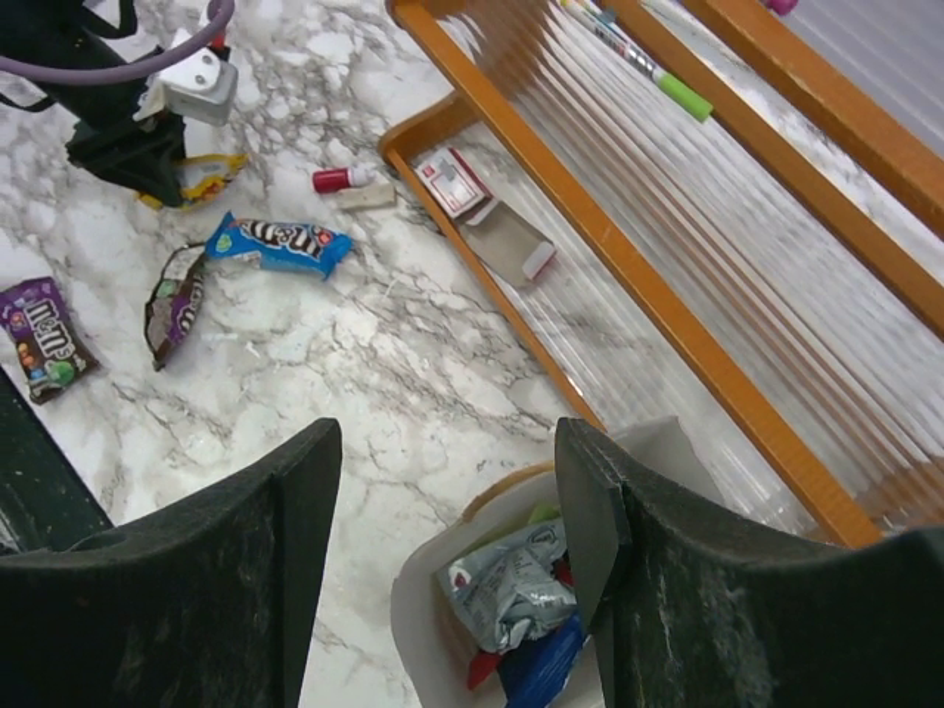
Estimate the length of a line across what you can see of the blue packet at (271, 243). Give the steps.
Actual span ≈ 11.5 cm
Edge pixels: (213, 235), (344, 255)
Span in the image = sqrt((344 - 213)^2 + (255 - 235)^2) = 133 px
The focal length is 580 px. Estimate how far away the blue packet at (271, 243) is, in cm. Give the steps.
Depth = focal length * actual span / span in the image = 580 * 11.5 / 133 = 50.2 cm
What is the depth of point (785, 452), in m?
0.299
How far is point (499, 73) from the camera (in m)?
0.546
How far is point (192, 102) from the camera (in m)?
0.405
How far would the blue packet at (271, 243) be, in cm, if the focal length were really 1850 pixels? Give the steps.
Depth = focal length * actual span / span in the image = 1850 * 11.5 / 133 = 160.0 cm
